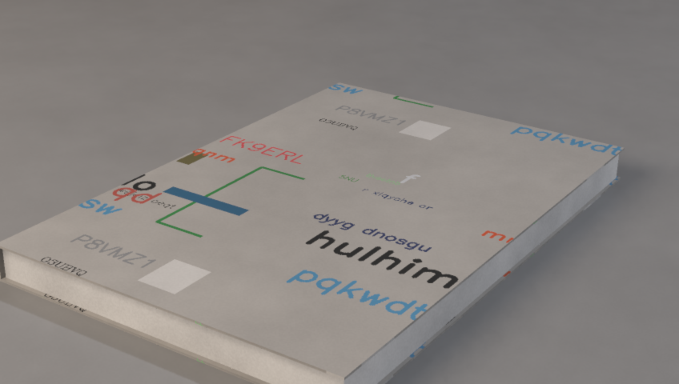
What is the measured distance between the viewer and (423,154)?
53.3 centimetres

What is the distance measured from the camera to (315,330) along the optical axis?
0.390 m

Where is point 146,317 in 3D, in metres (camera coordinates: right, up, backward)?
(-0.069, -0.044, -0.412)

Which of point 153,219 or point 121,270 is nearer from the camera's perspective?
point 121,270

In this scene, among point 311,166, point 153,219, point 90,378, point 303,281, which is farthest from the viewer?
point 311,166

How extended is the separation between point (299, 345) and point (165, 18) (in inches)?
18.03

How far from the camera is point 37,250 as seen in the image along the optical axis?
44.1 cm

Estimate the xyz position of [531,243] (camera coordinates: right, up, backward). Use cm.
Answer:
(7.9, -2.1, -47.6)

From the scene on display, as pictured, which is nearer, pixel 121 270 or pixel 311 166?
pixel 121 270

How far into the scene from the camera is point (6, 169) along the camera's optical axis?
55.2cm

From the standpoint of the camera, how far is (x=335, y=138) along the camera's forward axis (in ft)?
1.807

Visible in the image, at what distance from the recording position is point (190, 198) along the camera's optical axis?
19.14 inches

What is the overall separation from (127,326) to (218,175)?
0.352ft

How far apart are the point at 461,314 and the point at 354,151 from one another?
12.9 centimetres

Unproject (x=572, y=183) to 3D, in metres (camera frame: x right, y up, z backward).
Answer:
(0.101, 0.004, -0.505)

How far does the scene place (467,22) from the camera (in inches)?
31.23

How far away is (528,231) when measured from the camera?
470 millimetres

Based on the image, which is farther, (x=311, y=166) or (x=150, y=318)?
(x=311, y=166)

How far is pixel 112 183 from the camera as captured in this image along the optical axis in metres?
0.538

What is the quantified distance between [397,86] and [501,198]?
19.4cm

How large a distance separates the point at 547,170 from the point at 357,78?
191 mm

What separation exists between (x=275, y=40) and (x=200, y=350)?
381 millimetres

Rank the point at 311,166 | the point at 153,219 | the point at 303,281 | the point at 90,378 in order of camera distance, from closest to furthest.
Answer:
the point at 90,378, the point at 303,281, the point at 153,219, the point at 311,166
